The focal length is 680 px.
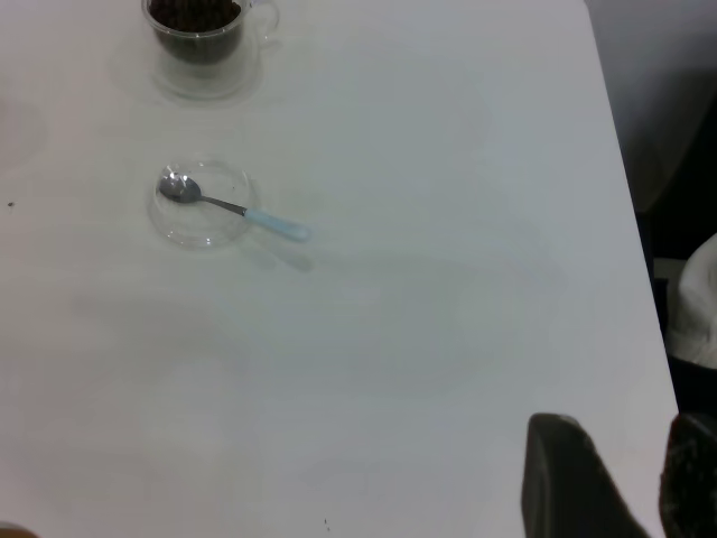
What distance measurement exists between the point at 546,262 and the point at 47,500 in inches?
15.76

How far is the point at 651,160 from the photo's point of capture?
1.016 meters

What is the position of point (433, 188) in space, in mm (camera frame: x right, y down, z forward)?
(69, -75, 586)

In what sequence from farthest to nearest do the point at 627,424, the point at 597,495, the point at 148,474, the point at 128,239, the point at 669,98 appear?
the point at 669,98 > the point at 128,239 > the point at 627,424 > the point at 148,474 > the point at 597,495

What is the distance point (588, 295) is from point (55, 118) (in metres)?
0.471

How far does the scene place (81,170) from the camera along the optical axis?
56.7cm

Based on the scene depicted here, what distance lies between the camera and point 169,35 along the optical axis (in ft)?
1.817

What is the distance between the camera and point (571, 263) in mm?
556

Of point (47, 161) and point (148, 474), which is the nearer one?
point (148, 474)

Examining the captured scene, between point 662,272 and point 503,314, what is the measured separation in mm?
492

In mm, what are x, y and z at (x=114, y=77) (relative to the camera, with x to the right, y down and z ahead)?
(-215, -179, 623)

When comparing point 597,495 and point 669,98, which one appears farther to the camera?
point 669,98

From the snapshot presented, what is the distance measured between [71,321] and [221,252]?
120 mm

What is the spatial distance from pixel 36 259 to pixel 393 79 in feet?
1.158

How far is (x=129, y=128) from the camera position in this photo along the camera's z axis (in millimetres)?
594

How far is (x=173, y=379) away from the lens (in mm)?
482

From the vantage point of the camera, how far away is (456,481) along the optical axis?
460mm

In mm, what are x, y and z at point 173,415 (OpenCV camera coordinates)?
(-123, 96, 469)

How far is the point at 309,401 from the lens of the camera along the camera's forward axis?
0.481 m

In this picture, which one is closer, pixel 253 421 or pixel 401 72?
pixel 253 421

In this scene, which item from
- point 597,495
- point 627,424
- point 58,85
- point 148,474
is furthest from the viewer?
point 58,85

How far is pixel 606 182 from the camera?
0.603 metres

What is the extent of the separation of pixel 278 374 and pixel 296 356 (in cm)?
1.9
